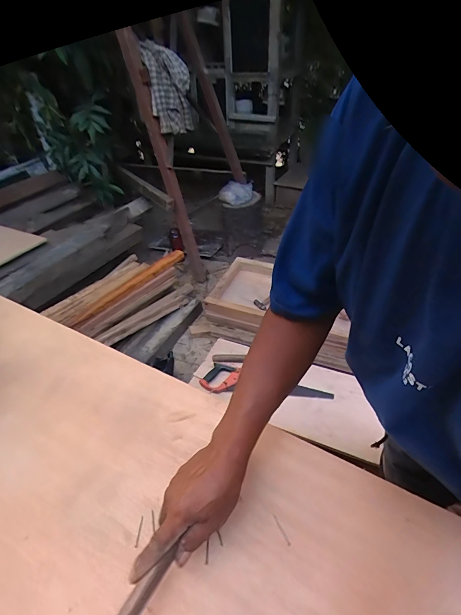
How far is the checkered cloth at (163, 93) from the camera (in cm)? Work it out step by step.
Endpoints: (153, 41), (173, 135)
True size ≈ 45.0 cm
Apparent size = √((173 - 153)² + (135 - 41)²) = 96 px
Focal length ≈ 330 px
Depth = focal length × true size / apparent size = 330 × 45.0 / 96 = 154.7 cm
